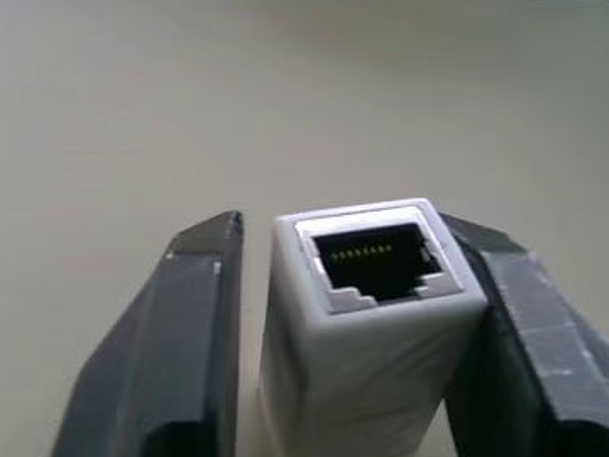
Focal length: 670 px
please estimate depth for the surface at (337, 440)
8.6 cm
how far away is the white coupler located at (369, 308) from the camera in this shot
7.1 cm
The white coupler located at (369, 308) to the surface at (361, 229), how far?
1.2 cm
Give me the direct distance from the surface at (374, 220) to the surface at (361, 9).
13.4 cm
What is the direct line distance between the surface at (337, 440) and the surface at (552, 320)?
3.2 cm
how much behind the surface at (552, 320) is the surface at (361, 9)
12.8 cm
